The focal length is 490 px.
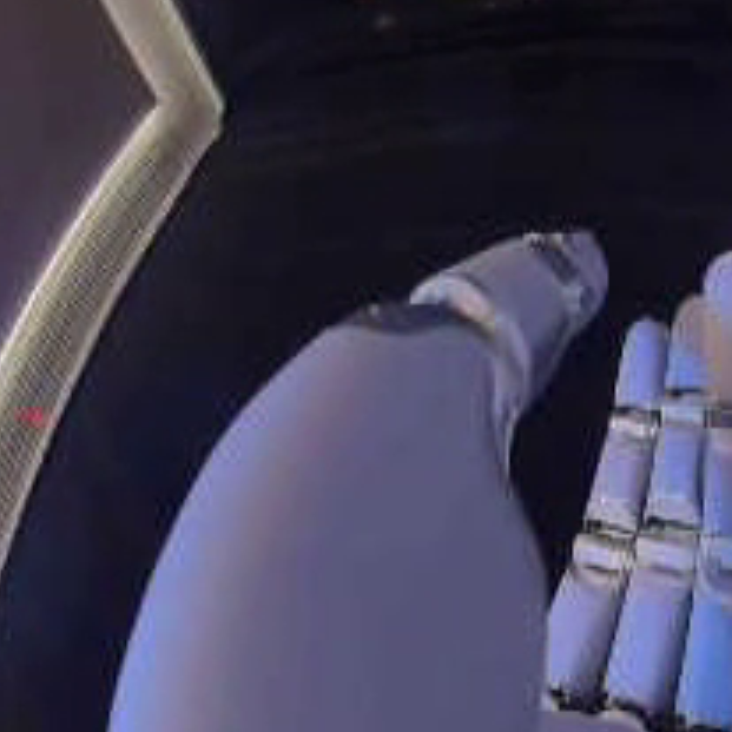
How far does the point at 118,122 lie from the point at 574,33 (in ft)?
4.47

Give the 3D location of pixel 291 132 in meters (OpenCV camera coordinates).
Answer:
(-0.235, -0.545, 1.396)

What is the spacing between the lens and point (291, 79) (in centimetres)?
159.4

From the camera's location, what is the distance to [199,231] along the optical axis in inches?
51.99

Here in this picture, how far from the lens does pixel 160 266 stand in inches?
52.03

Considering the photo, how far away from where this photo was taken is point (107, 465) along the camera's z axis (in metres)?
1.03

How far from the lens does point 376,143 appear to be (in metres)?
1.19

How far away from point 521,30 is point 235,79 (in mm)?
1005

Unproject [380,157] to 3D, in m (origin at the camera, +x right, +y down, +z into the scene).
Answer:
(0.022, -0.405, 1.155)

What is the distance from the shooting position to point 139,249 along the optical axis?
1393 mm

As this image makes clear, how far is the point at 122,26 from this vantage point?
4.639 ft

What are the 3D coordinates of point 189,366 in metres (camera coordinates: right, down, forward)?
(-0.391, -0.005, 1.057)

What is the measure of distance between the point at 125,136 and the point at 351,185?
0.82m

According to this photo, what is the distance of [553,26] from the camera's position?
1168 mm

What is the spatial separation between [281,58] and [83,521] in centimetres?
126.0

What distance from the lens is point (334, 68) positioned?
151.6 centimetres

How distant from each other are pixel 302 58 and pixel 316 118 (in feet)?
0.96

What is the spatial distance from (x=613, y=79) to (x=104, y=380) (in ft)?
4.56
